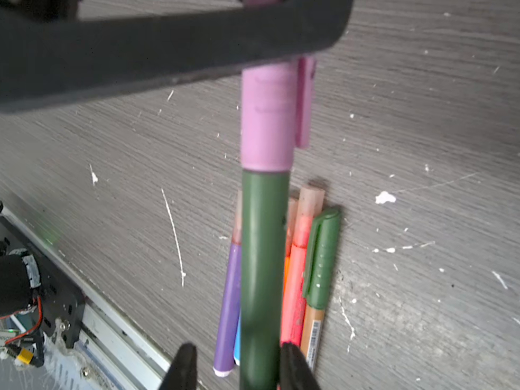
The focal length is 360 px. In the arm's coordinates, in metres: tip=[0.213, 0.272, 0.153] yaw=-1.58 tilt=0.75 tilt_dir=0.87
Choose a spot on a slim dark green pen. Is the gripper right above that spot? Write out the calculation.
Slim dark green pen: at (263, 277)
Going straight down, the gripper lands at: (387, 248)
Gap right in the image ≈ 0.012 m (as if seen from straight overhead; perspective puts the point's pixel left of the landing spot)
Gap up in the image ≈ 0.026 m (as if seen from straight overhead; perspective puts the point's pixel below the landing spot)
Image right, in the arm's axes = (cos(yaw), sin(yaw)) = (cos(-1.58), sin(-1.58)) = (-0.009, -1.000)
Image up, in the arm's axes = (-sin(yaw), cos(yaw)) = (1.000, -0.009)
Move = gap right × image right + gap up × image up = 0.012 × (-0.009, -1.000) + 0.026 × (1.000, -0.009) = (0.026, -0.012) m
Goal = tip + move = (0.213, 0.272) + (0.026, -0.012) = (0.239, 0.260) m
Length of the move = √(0.026² + (-0.012)²) = 0.029 m
Lined up (within 0.02 m)? 0.029 ≥ 0.02, so no
